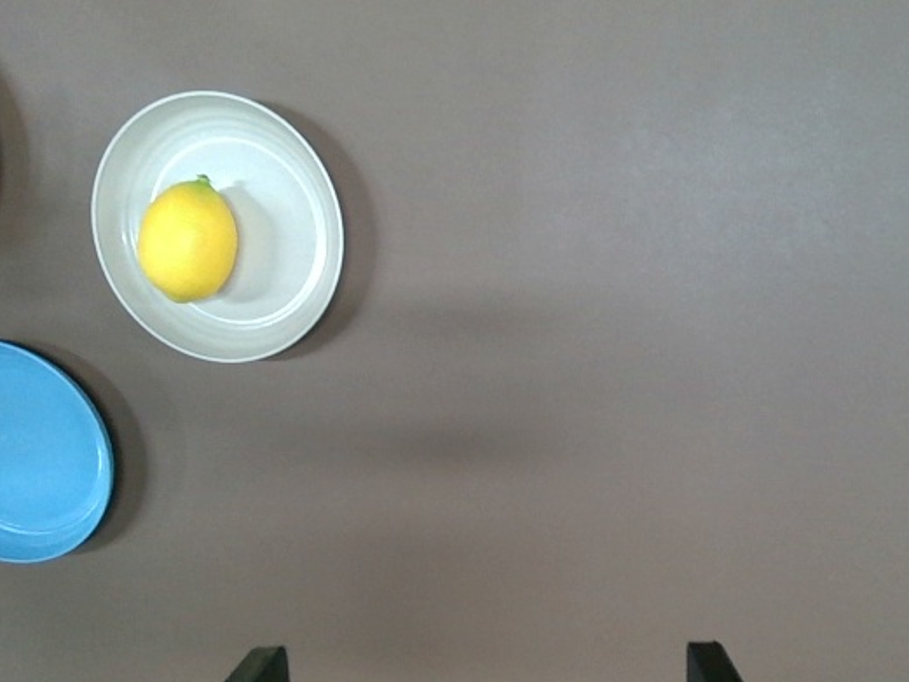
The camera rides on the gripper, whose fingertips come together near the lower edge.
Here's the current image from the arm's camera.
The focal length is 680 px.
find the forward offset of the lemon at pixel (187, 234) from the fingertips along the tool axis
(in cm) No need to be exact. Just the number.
32
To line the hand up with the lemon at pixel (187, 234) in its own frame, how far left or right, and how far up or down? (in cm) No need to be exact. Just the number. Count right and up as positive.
-23, 14
